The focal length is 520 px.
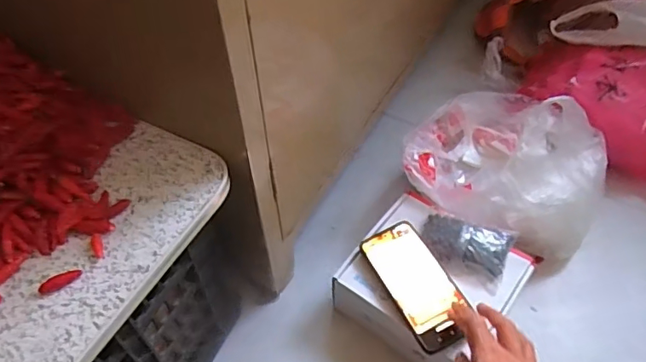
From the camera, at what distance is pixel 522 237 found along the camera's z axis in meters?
0.733

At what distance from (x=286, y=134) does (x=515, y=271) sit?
395mm

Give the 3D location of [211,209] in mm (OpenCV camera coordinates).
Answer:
(-105, 27, 484)

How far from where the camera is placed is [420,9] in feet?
3.316

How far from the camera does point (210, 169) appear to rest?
50.3 centimetres

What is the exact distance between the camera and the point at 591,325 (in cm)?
72.7

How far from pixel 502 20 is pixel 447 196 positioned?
50.0cm

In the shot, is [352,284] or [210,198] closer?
[210,198]

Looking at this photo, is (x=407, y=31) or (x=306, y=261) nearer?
(x=306, y=261)

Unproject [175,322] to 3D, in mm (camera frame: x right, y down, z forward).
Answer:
(-167, 161, 585)

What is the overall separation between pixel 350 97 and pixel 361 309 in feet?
1.383

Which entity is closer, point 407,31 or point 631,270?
point 631,270

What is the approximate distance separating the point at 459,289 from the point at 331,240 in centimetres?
23.7

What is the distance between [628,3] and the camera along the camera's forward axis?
879 mm

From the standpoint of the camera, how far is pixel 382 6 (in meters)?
0.963

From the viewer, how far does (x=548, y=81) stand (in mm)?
873

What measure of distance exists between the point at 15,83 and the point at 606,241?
2.656 feet

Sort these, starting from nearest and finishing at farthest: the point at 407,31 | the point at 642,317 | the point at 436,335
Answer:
the point at 436,335, the point at 642,317, the point at 407,31

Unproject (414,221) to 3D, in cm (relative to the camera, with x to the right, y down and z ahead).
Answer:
(12.7, 5.5, 71.7)

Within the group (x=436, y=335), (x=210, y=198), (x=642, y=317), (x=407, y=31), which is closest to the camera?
(x=210, y=198)

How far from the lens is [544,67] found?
93.7 centimetres

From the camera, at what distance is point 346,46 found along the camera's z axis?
3.196 feet

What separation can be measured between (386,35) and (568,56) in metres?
0.323
